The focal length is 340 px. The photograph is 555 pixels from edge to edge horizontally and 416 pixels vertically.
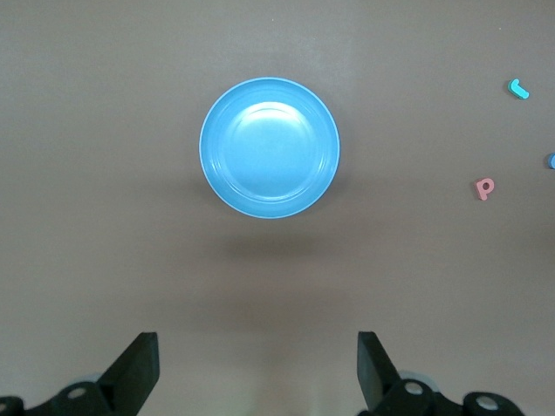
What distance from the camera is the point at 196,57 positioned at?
46.9cm

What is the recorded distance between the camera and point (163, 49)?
46.6 centimetres

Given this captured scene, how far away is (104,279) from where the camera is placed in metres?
0.554

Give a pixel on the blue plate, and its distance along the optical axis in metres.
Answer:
[270,146], 0.495 metres

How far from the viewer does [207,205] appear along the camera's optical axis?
0.523 metres

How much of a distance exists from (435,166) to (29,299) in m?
0.691

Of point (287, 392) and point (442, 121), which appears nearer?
point (442, 121)

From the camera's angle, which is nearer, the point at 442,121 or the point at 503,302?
the point at 442,121

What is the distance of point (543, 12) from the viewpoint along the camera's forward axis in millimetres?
455

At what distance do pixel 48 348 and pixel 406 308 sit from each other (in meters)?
0.624

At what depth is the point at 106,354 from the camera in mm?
590

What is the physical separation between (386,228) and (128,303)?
0.442 metres

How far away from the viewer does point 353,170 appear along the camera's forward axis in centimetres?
50.9

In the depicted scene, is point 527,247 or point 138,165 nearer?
point 138,165

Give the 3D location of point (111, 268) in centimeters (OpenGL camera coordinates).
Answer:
(-27.1, -9.8, -54.9)

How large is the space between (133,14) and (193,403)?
644 millimetres

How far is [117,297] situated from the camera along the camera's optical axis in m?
0.563

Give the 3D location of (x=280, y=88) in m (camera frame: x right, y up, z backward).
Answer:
(0.004, 0.166, -0.470)
